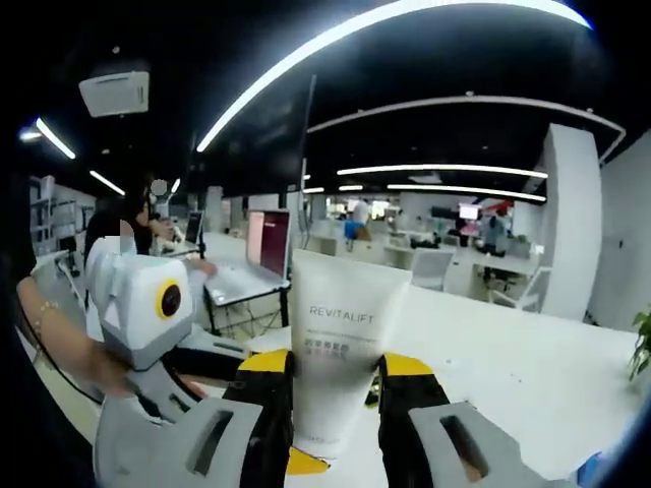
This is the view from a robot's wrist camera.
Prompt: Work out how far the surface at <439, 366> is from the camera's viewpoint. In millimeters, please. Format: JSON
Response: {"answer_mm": 472}

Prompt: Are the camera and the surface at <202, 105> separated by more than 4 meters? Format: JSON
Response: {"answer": false}

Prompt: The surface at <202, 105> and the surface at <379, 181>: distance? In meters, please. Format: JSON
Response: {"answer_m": 4.761}

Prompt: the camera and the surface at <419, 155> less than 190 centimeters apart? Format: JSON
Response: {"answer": false}

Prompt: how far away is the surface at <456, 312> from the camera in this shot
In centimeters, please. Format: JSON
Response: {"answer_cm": 80.1}

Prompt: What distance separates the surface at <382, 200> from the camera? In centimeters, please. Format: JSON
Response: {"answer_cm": 573.0}

